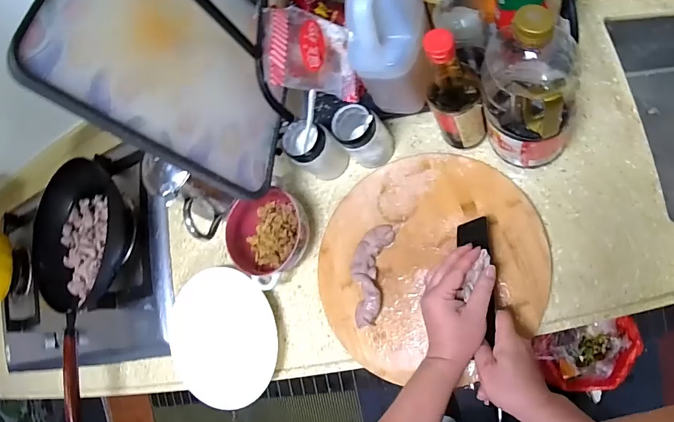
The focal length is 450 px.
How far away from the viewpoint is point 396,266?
24.70 inches

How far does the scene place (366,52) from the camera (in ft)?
1.687

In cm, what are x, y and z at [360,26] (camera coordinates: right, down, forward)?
(1.8, -20.6, 47.9)

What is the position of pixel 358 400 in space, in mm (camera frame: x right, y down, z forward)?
(54, 647, 1461)

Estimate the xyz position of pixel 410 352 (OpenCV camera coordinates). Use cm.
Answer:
(9.8, 19.6, 60.0)

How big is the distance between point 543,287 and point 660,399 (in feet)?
3.505

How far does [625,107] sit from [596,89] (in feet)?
0.178

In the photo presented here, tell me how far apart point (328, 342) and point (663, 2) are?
31.89 inches

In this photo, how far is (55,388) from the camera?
78.0cm

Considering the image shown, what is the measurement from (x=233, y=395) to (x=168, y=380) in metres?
0.189

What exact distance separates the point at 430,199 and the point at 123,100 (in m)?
0.428

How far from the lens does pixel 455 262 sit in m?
0.553

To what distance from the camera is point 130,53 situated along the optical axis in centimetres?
46.3

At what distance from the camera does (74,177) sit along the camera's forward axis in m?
0.831

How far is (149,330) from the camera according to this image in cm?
79.4

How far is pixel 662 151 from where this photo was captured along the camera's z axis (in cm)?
74.5

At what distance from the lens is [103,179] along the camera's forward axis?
0.772 meters
